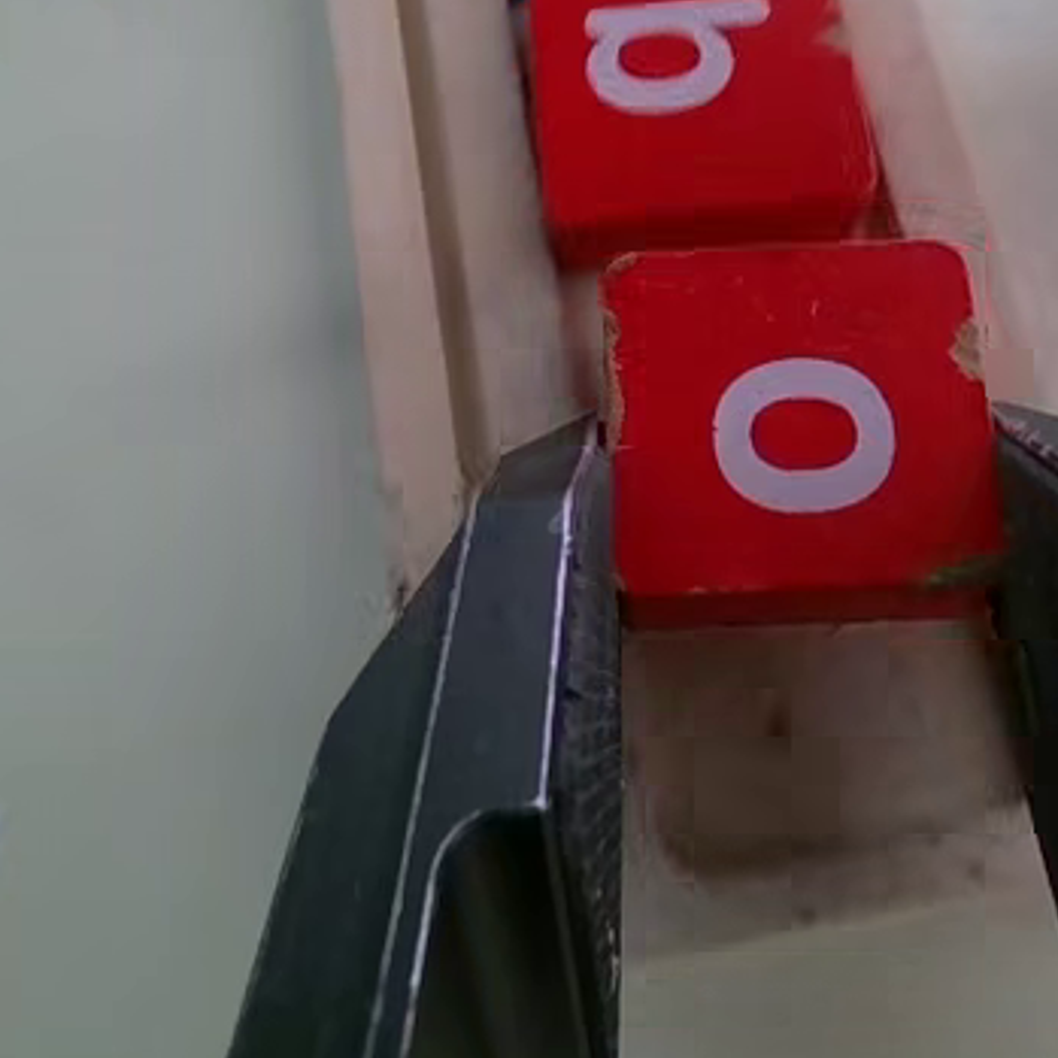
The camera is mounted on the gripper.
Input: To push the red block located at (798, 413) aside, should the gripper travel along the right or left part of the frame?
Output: right
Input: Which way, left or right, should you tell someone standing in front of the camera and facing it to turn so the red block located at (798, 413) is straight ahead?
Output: left
